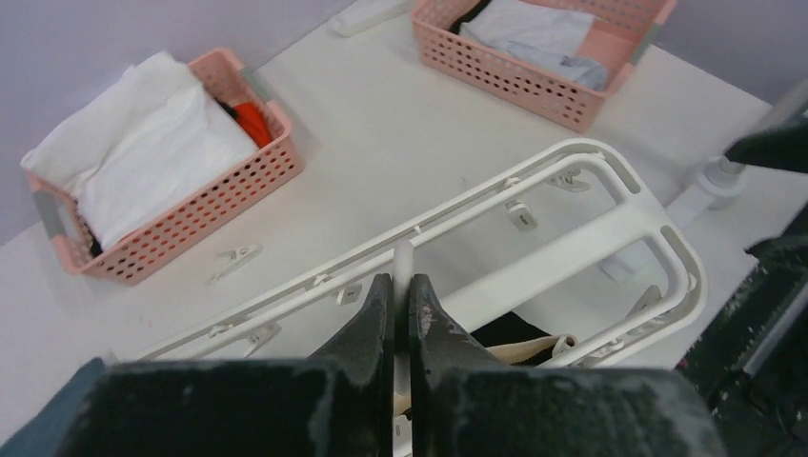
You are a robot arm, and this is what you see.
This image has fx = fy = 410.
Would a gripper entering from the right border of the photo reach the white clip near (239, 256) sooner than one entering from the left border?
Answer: no
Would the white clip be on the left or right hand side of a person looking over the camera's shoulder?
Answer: left
